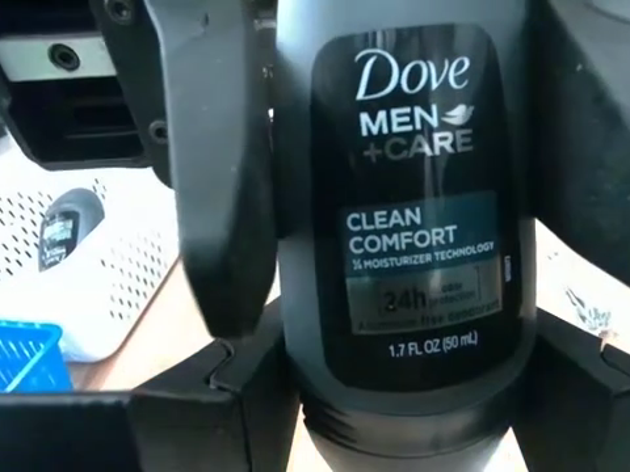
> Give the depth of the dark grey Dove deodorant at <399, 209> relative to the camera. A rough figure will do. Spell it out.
Sixty millimetres.
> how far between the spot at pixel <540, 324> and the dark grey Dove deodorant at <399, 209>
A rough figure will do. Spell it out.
Forty-two millimetres.
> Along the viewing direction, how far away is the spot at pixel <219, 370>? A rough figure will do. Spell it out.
Sixty-seven millimetres.
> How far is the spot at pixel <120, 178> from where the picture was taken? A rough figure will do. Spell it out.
Four hundred forty-seven millimetres.
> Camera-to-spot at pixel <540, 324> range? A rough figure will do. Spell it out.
Seventy-eight millimetres.
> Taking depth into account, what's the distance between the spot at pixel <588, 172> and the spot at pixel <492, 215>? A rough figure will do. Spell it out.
Fifteen millimetres.
